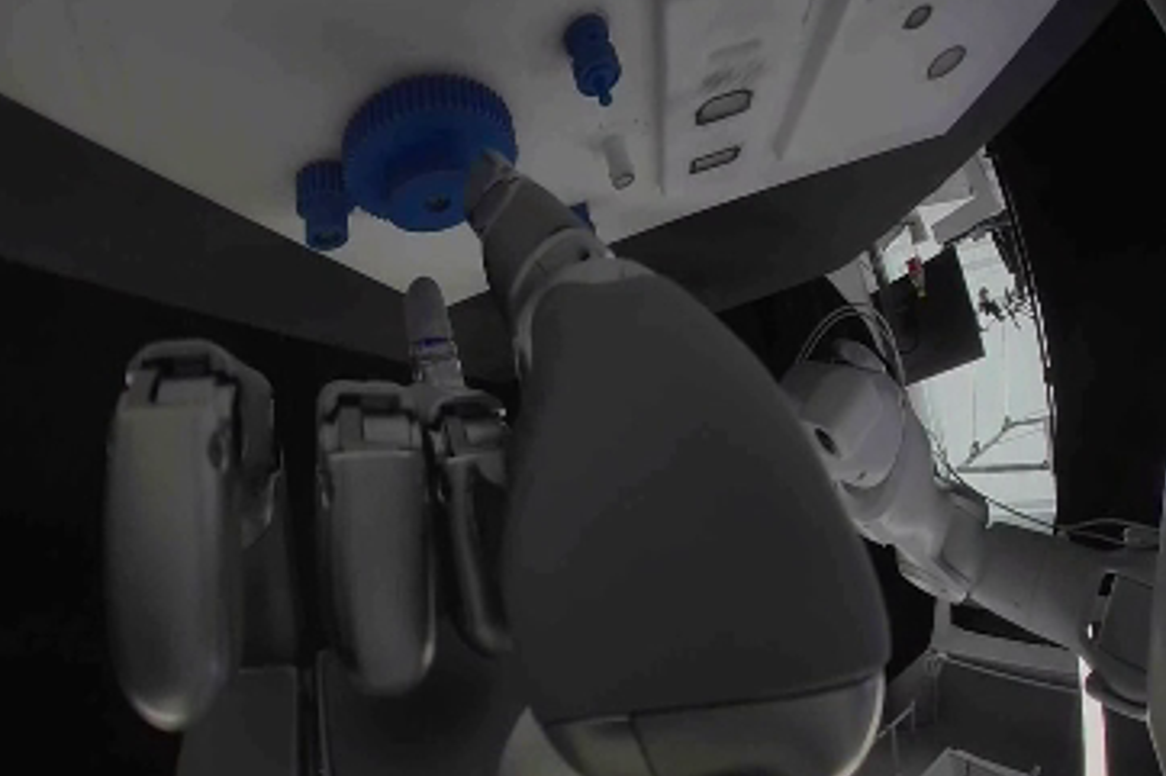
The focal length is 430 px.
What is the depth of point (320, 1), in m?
0.086
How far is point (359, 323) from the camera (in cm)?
29.2
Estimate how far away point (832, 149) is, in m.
0.207
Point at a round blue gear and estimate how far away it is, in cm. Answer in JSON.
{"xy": [410, 149], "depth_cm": 12.7}
